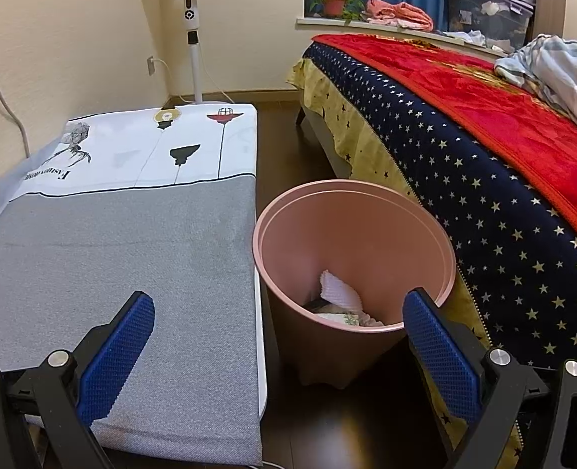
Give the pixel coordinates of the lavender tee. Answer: I don't see any lavender tee in this image.
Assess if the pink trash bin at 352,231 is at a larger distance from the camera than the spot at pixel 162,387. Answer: Yep.
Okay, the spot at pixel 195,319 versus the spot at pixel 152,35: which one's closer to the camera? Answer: The spot at pixel 195,319.
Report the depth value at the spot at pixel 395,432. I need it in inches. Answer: 17.4 inches.
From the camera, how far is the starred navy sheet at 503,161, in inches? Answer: 10.7 inches.
